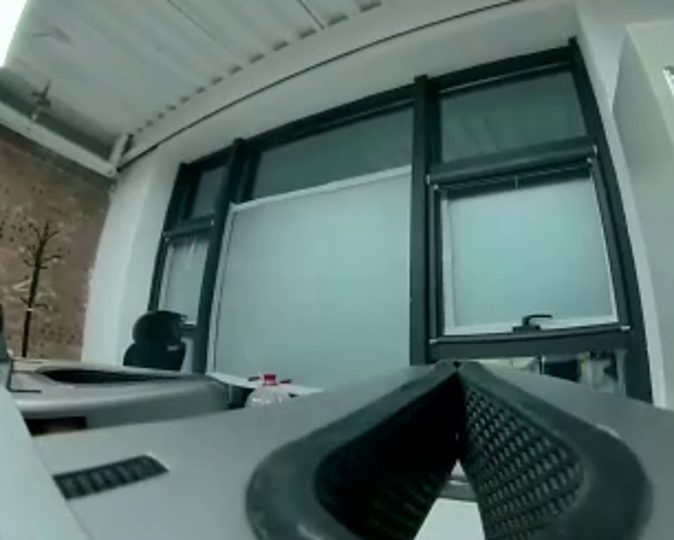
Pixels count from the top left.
Looking at this photo, what's the depth of the point at x=289, y=263? Use feet. No need to be exact. Format: JSON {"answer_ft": 7}
Could you estimate how far the point at x=408, y=318 is from the camera? Use feet. No need to be exact. Format: JSON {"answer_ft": 5}
Compute the depth of the point at x=360, y=333 in camera coordinates. Use feet. No need to be exact. Format: JSON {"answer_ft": 6}
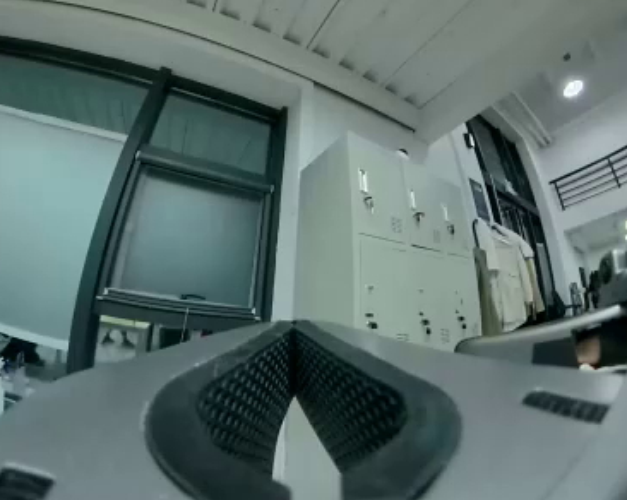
Looking at this photo, what's the depth of the point at x=191, y=14? Use feet. No need to be exact. Format: JSON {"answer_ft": 4}
Could you estimate how far the point at x=257, y=136 is from the camera? Use feet. No need to be exact. Format: JSON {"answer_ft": 6}
Compute the depth of the point at x=400, y=137 in camera coordinates. Use feet. No need to be exact. Format: JSON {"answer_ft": 7}
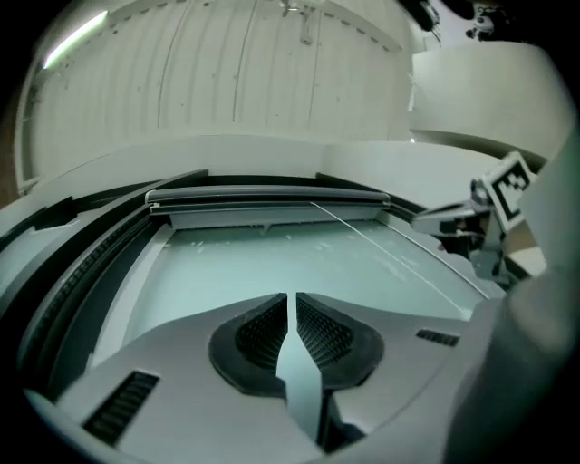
Looking at this photo, what's the depth of the point at x=277, y=172? Use feet. No need to be exact. Format: JSON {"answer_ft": 3}
Could you estimate how far the point at x=271, y=127 is from the camera? Use feet. No need to be exact. Format: JSON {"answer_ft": 4}
Compute the depth of the point at x=258, y=213 in camera coordinates. Use feet. No need to be exact. Format: JSON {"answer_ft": 1}
